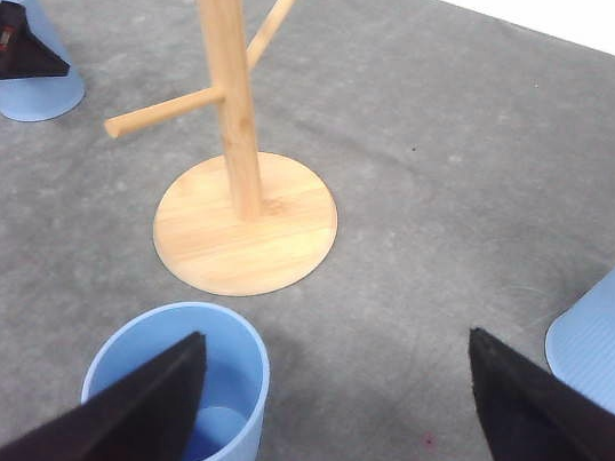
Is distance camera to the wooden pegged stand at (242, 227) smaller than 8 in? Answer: no
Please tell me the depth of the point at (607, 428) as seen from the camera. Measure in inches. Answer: 3.1 in
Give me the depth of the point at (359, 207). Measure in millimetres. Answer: 457 mm
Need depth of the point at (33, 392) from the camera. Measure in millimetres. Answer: 355 mm
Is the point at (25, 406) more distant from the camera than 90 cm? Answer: no
